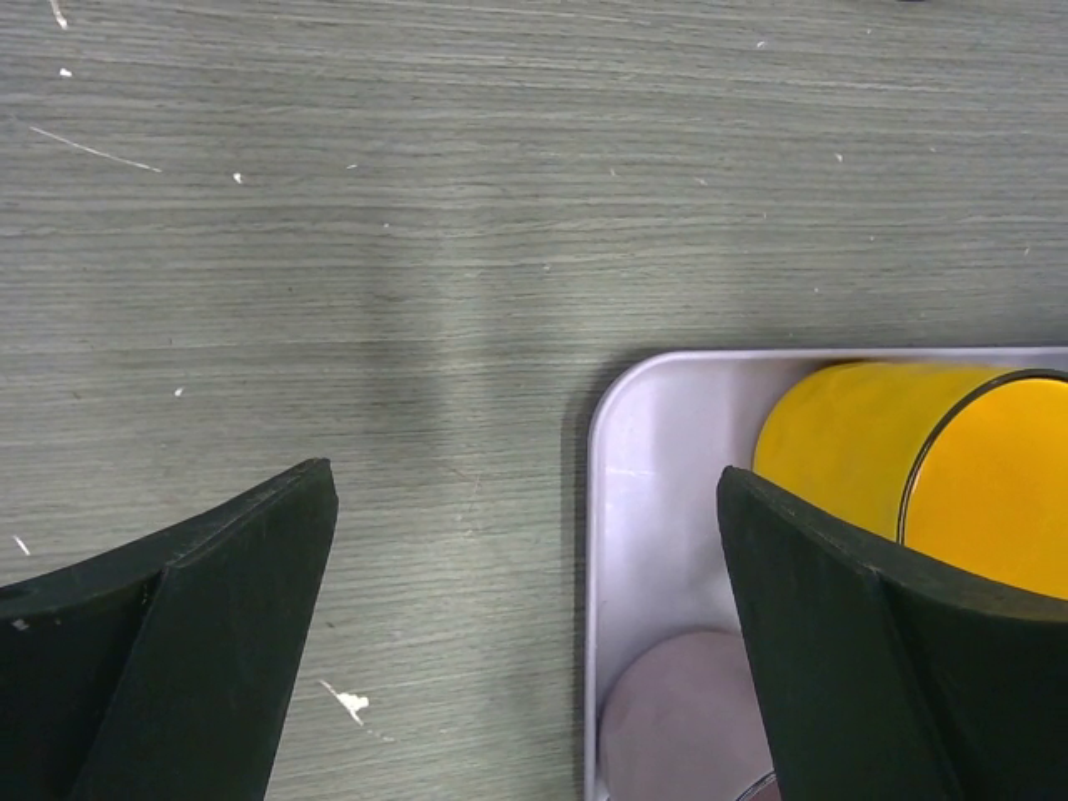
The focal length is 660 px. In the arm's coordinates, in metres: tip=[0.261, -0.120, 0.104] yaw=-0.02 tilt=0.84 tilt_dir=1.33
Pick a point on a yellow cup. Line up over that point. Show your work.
Yellow cup: at (885, 451)
Going straight down, the gripper lands at: (467, 433)
Gap right in the picture: about 0.112 m
Gap up in the picture: about 0.001 m
Picture right, in the arm's axes = (cos(yaw), sin(yaw)) = (cos(-0.02), sin(-0.02)) = (1.000, -0.020)
Picture up, in the arm's axes = (-sin(yaw), cos(yaw)) = (0.020, 1.000)
Move = gap right * picture right + gap up * picture up = 0.112 * (1.000, -0.020) + 0.001 * (0.020, 1.000) = (0.112, -0.001) m
Goal = tip + move = (0.261, -0.120) + (0.112, -0.001) = (0.373, -0.121) m
Length of the move = sqrt(0.112^2 + (-0.001)^2) = 0.112 m
Lined up to begin with (within 0.02 m)? 0.112 >= 0.02, so no
